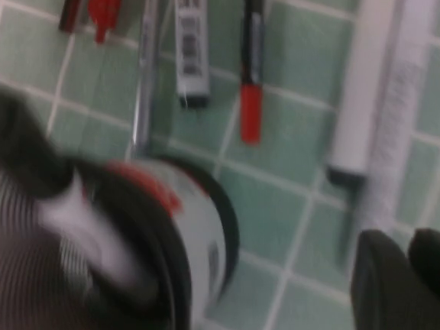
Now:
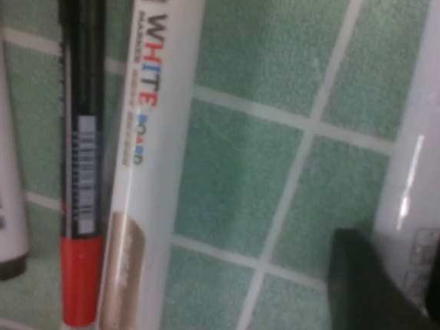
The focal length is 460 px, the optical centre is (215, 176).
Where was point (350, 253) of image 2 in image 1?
on the gripper
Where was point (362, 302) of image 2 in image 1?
on the gripper
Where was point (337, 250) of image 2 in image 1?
on the gripper
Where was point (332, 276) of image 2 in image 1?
on the gripper
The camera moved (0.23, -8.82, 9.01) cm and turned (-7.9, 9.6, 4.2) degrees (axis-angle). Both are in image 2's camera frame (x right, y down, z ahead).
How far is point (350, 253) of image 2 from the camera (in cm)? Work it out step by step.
Match in image 1: it moves with the camera, so can't triangulate
Estimated depth ≈ 9.8 cm
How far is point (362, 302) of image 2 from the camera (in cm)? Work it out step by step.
Match in image 1: it moves with the camera, so can't triangulate
Estimated depth ≈ 7.9 cm
